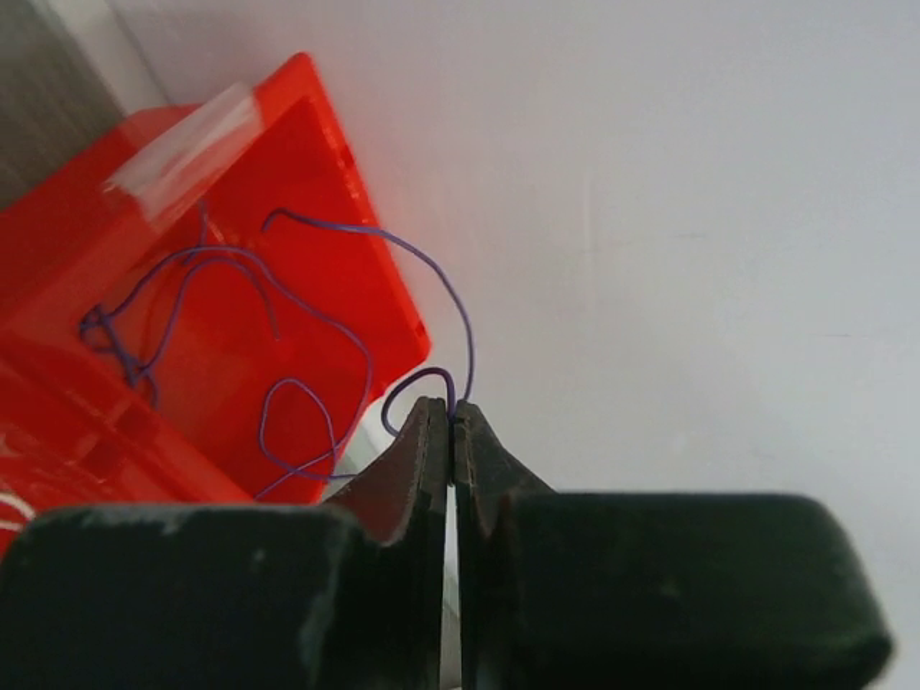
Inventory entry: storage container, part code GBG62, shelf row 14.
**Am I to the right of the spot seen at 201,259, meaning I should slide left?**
yes

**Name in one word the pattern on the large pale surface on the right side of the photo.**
Plain

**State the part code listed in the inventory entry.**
The part code is GBG62.

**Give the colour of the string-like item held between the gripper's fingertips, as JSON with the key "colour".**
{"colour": "purple"}

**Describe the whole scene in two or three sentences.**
A dark two-fingered gripper is pinching a thin purple cord or string in front of a pale, plain surface. To the left are red plastic containers, with more of the purple strand lying loosely looped inside one of them. A strip of translucent tape or label is stuck over a red rim, and a grayish-brown surface shows in the upper left corner.

